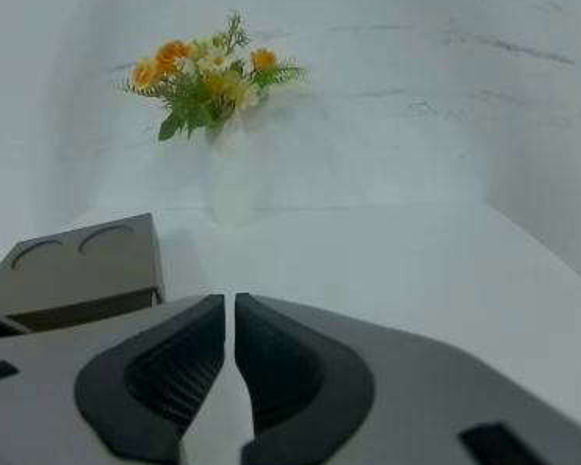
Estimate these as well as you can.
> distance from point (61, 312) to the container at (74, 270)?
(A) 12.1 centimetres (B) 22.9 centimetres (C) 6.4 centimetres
(C)
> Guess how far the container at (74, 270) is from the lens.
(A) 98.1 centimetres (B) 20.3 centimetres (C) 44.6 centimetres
(B)
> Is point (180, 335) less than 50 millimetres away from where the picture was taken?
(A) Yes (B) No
(B)
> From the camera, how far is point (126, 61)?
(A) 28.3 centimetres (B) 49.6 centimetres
(A)
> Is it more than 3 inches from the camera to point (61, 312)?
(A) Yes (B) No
(A)
